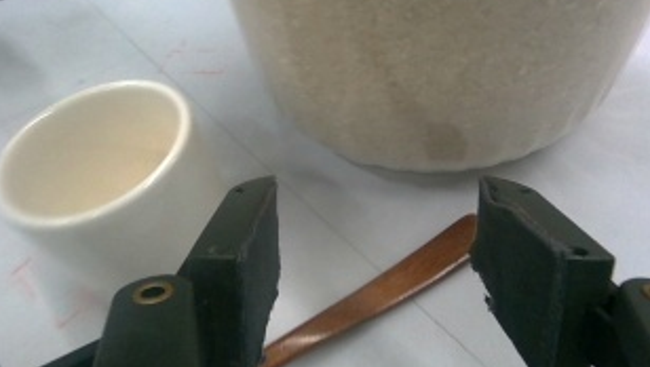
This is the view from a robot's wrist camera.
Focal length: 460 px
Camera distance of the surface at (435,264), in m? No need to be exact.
0.17 m
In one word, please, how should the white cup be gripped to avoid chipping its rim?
Gently
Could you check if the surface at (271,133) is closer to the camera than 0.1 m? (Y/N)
N
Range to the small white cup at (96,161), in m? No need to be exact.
0.17 m
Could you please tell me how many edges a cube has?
Twelve edges
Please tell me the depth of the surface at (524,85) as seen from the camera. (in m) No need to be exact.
0.15 m
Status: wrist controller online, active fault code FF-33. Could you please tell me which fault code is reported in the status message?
FF-33
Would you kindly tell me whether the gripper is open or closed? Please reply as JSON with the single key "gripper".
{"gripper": "open"}
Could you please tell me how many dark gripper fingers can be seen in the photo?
Two fingers
